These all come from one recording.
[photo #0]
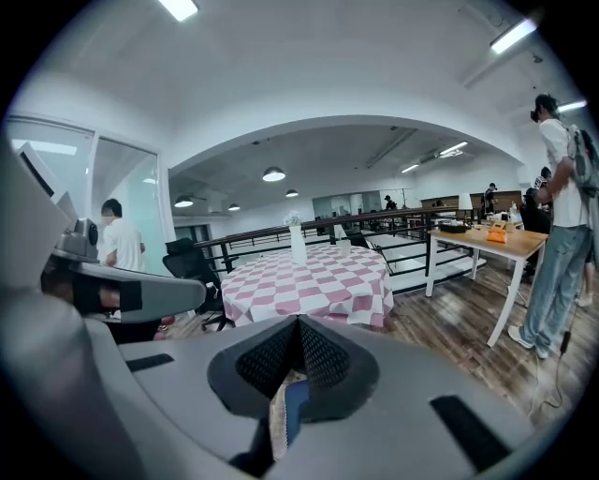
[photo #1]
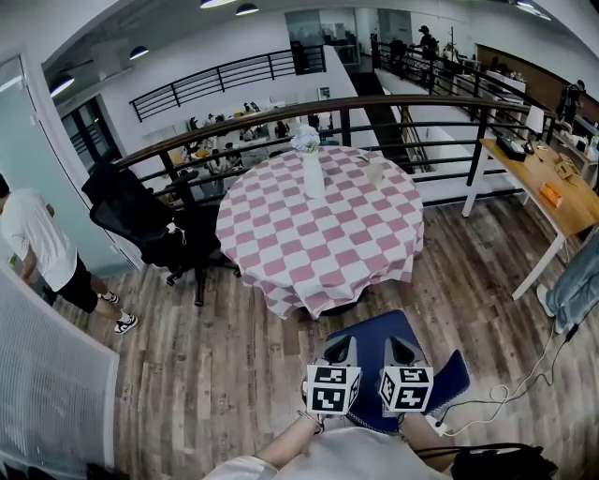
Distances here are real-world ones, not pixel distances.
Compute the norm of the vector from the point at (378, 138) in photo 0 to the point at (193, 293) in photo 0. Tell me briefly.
Best guess: 5.08m.
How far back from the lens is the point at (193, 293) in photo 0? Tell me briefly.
It's 0.09m away.
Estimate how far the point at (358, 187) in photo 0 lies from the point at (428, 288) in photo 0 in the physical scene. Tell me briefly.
Approximately 4.65m.
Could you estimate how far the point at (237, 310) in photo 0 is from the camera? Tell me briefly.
About 0.52m.
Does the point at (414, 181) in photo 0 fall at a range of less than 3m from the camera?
No
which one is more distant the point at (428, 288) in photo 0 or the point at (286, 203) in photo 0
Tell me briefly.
The point at (286, 203) in photo 0 lies farther out.
